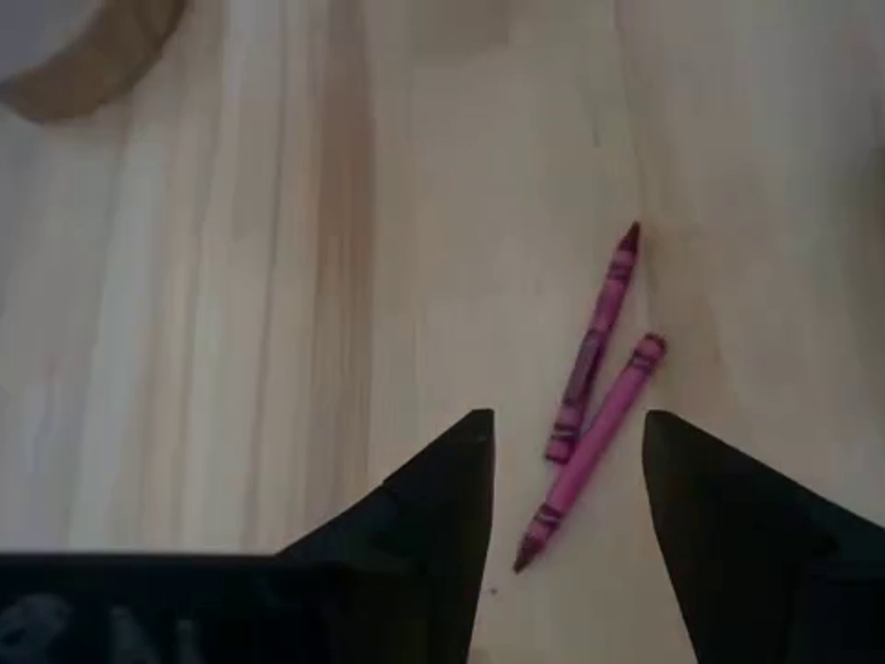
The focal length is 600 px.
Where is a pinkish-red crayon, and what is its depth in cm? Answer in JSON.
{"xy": [576, 473], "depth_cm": 19.8}
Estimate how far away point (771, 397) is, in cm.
19.6
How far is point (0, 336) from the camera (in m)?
0.292
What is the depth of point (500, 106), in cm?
25.5
